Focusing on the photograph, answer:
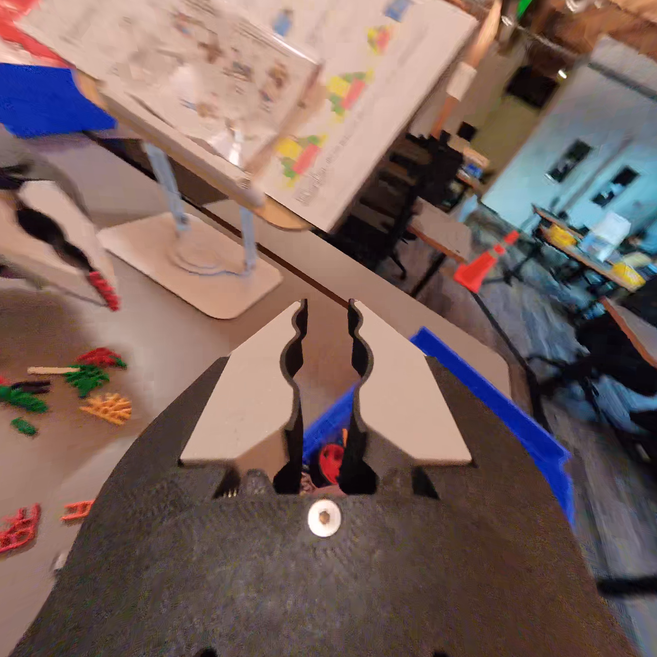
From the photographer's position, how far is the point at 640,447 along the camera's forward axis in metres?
2.10

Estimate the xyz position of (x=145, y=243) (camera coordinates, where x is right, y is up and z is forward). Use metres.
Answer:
(-0.268, 0.125, 0.404)

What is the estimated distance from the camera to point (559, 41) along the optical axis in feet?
15.51

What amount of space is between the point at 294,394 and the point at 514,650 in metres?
0.06

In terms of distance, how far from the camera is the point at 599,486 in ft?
5.67

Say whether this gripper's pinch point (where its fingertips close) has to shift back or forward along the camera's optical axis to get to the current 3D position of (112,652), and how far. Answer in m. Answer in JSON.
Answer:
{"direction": "back", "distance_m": 0.116}

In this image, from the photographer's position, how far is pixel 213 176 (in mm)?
286

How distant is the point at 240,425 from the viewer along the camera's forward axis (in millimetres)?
70

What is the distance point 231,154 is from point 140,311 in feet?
0.68

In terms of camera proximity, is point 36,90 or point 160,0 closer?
point 160,0

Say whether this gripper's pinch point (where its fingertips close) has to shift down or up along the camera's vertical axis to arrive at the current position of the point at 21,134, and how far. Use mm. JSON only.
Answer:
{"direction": "up", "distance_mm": 306}

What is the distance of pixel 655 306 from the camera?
2019 mm

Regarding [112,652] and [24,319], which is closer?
[112,652]

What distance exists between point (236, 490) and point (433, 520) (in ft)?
0.14

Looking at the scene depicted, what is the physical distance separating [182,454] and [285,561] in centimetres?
3.4

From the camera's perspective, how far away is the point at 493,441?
2.64 inches

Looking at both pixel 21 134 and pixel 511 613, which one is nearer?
pixel 511 613

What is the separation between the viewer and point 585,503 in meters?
1.59

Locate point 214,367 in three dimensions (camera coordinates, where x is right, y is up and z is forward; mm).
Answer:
(-36, -13, 88)

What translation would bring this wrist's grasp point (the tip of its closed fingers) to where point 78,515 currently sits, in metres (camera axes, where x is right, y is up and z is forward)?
(-0.179, -0.149, 0.045)

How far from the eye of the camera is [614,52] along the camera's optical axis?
4.53 meters

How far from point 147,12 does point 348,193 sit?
1.029 ft

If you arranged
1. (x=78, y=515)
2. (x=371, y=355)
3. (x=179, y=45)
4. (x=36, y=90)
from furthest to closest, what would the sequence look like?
(x=36, y=90), (x=179, y=45), (x=78, y=515), (x=371, y=355)

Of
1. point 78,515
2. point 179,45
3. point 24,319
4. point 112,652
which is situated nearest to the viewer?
point 112,652

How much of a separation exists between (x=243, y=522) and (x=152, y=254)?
0.44 m

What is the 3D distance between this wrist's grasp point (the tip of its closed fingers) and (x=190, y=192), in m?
0.55

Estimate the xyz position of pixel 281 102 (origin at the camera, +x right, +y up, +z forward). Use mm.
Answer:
(-49, 234, 285)
